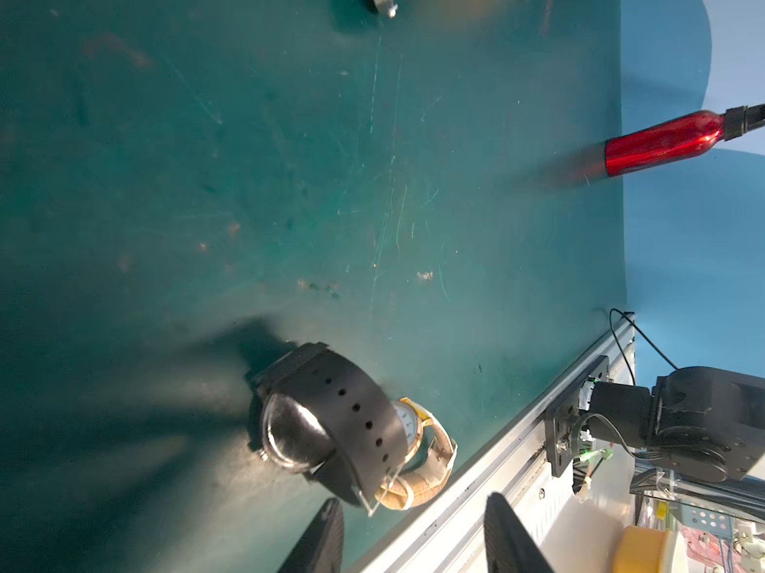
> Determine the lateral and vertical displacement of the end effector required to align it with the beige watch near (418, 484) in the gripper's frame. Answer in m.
right by 0.001 metres, down by 0.068 metres
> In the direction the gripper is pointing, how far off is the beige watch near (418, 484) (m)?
about 0.051 metres
